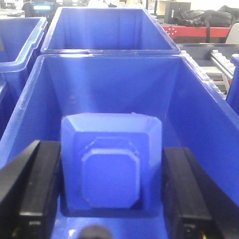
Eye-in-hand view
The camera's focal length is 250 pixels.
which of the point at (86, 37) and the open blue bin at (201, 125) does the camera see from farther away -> The point at (86, 37)
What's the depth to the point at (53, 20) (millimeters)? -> About 753 mm
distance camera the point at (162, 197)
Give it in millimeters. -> About 101 mm
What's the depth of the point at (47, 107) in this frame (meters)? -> About 0.537 m
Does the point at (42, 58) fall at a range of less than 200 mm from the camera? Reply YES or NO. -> NO
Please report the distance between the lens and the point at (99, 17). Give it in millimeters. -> About 947 mm
